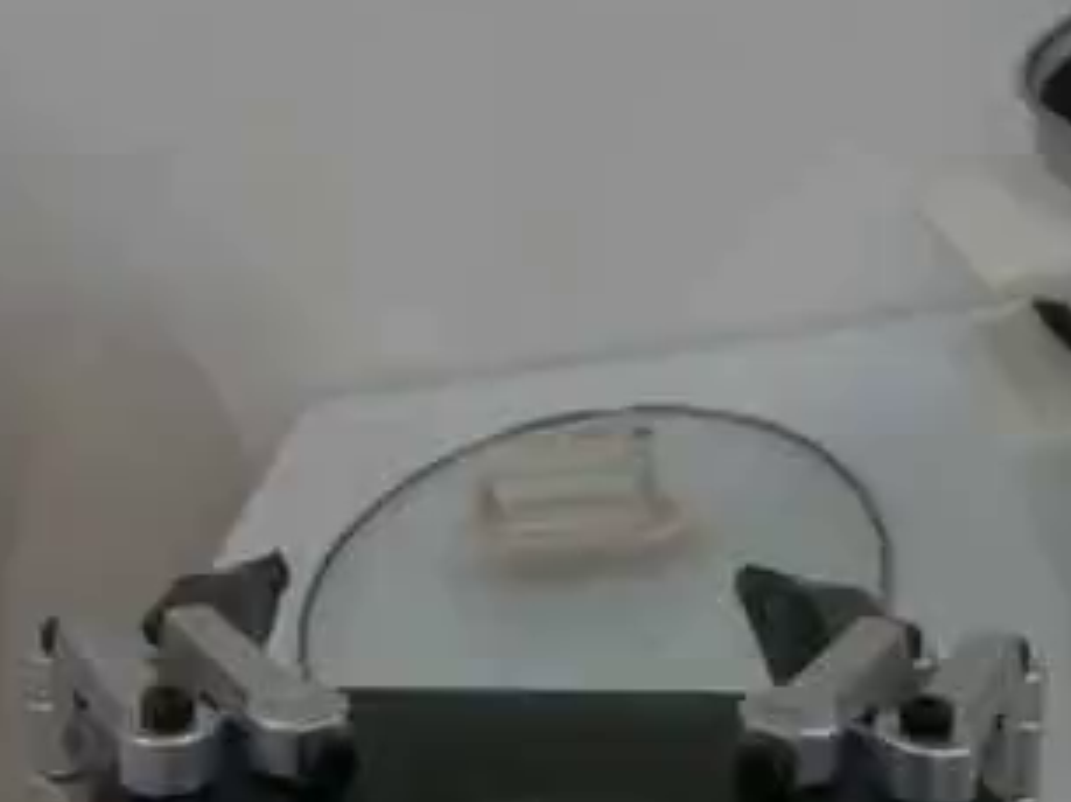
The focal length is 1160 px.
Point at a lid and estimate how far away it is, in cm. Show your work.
Pixel: (540, 565)
Edges: (337, 548), (887, 548)
Apparent size = 887 − 337 = 550 px
True size ≈ 28.8 cm
Distance = focal length × true size ÷ apparent size = 1160 × 28.8 ÷ 550 = 60.7 cm
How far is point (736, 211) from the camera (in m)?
0.719
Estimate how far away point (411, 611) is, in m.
0.578
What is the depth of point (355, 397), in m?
0.825
